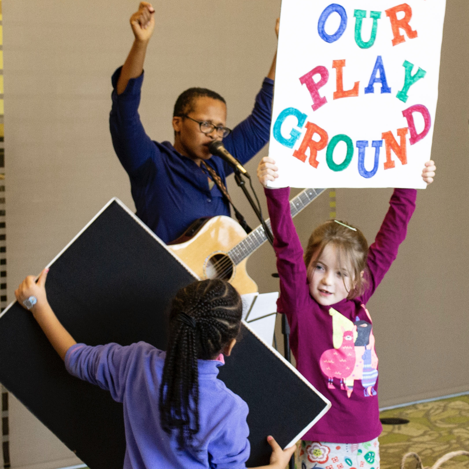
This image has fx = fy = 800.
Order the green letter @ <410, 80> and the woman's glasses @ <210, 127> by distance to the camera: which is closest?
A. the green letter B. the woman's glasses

A. the green letter

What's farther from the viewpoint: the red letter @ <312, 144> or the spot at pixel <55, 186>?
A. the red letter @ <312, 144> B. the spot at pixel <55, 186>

B. the spot at pixel <55, 186>

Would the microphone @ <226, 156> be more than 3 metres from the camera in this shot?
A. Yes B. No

B. No

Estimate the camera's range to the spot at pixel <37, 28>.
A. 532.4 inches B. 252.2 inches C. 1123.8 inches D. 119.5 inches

D. 119.5 inches

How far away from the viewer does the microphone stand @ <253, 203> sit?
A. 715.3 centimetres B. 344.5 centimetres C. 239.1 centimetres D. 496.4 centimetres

C. 239.1 centimetres

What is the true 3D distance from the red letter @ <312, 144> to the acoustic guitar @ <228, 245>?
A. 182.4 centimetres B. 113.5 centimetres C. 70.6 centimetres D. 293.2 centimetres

C. 70.6 centimetres

